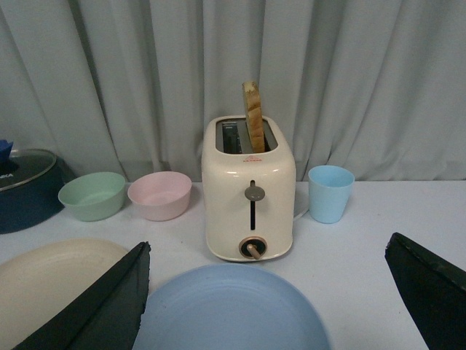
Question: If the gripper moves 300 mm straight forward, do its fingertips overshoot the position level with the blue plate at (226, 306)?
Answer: Yep

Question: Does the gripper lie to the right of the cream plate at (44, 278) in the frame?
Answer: Yep

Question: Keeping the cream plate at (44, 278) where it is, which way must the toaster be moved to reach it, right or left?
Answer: left

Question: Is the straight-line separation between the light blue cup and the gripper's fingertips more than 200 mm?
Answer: Yep

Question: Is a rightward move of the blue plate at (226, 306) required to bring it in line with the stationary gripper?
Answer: Yep

